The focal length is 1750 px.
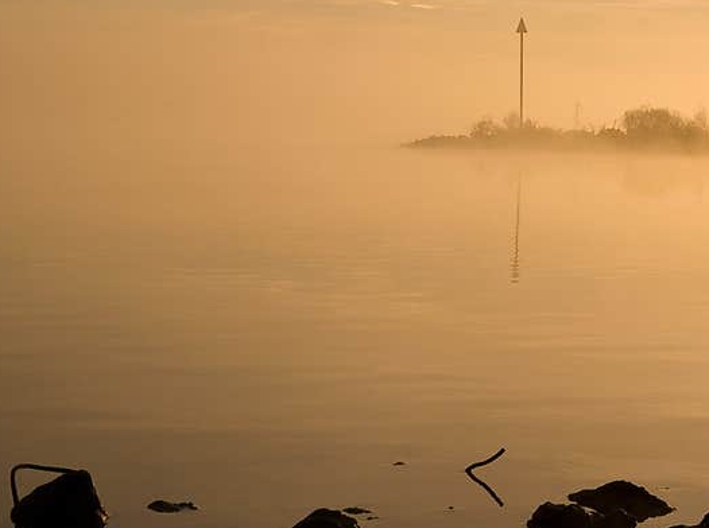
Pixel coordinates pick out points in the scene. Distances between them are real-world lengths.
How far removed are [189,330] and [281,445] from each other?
13364 mm

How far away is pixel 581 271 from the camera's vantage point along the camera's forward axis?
5593 centimetres

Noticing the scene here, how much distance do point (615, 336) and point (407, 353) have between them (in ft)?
18.9

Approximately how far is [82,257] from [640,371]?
26.5 meters

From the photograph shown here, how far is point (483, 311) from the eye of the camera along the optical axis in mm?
43822

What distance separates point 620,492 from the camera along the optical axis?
2151 cm

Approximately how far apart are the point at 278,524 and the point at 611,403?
10.2 m

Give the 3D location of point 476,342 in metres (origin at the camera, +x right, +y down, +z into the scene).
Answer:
(2.64, 1.71, 37.86)

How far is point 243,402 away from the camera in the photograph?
29697 mm

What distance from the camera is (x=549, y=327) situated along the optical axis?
40.9 meters

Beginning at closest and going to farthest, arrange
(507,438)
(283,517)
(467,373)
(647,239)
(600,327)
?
1. (283,517)
2. (507,438)
3. (467,373)
4. (600,327)
5. (647,239)

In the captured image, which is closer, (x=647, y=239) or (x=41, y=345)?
(x=41, y=345)

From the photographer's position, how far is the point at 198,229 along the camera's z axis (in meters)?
70.8

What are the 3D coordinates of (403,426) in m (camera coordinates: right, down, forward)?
(0.77, 2.55, 27.52)

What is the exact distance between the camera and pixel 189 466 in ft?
79.9

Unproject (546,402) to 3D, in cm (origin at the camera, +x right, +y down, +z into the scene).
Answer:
(329, 237, 2997)

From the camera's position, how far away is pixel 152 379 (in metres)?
31.7

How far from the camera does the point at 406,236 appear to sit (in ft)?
232

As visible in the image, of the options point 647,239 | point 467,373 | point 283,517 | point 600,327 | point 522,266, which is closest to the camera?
point 283,517

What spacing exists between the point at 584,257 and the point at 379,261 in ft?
27.2

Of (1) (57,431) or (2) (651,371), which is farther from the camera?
(2) (651,371)

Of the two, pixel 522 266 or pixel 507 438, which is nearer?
pixel 507 438

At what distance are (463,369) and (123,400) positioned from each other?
7457mm
